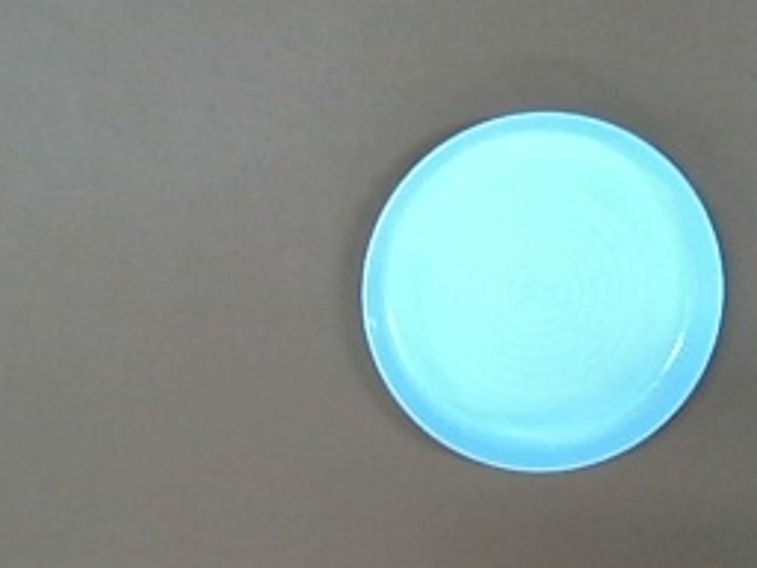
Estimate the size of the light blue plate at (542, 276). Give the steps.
Physical size: about 18.6 cm
Edge pixels: (462, 454), (624, 131)
Size in the image = sqrt((624 - 462)^2 + (454 - 131)^2) = 361 px
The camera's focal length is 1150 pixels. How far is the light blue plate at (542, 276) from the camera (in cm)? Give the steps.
Distance = focal length * physical size / size in the image = 1150 * 18.6 / 361 = 59.3 cm
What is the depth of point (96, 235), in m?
0.61
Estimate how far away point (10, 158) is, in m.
0.61
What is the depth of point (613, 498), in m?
0.63
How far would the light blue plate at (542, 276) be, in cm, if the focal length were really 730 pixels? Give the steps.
Distance = focal length * physical size / size in the image = 730 * 18.6 / 361 = 37.6 cm
